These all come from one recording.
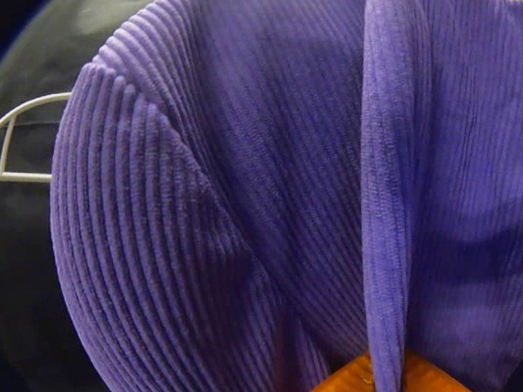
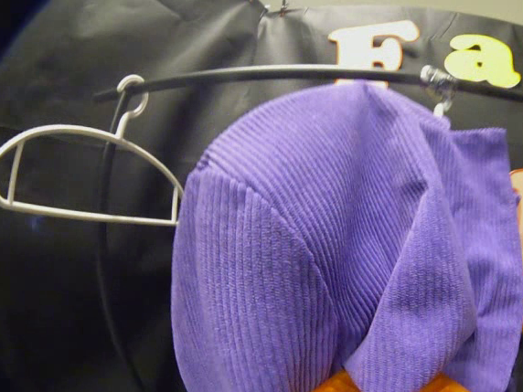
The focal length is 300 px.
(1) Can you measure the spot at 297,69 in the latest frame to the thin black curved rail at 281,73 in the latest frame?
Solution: 0.7 inches
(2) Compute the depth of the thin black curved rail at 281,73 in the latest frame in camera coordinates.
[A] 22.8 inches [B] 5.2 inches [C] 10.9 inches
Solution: C
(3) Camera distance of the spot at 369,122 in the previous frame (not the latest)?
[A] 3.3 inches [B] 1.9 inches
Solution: A
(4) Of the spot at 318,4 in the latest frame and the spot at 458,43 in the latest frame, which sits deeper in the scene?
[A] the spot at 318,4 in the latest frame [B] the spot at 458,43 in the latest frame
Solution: A
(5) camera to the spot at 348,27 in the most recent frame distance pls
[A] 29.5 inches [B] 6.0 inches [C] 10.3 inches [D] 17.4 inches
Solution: A
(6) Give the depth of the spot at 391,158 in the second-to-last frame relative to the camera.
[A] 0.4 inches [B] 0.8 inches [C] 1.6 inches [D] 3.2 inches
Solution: D
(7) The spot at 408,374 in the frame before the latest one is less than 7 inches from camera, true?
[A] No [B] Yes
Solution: B
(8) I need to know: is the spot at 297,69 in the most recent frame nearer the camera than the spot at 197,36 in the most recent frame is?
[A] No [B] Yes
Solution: B
